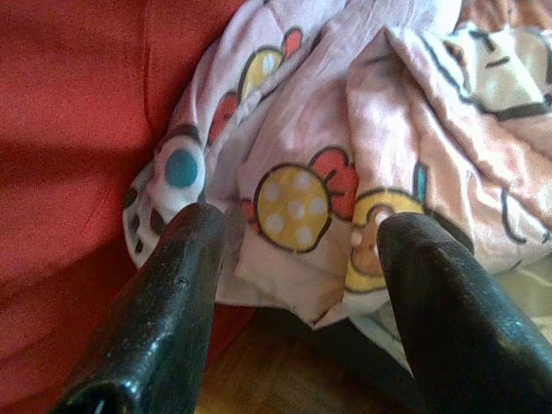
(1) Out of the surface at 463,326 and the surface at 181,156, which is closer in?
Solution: The surface at 463,326
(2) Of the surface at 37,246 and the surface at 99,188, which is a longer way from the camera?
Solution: The surface at 99,188
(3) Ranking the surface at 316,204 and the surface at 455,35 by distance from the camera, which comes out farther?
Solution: The surface at 455,35
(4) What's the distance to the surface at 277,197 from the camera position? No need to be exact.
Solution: 27 cm
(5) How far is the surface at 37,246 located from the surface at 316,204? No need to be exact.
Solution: 18 cm
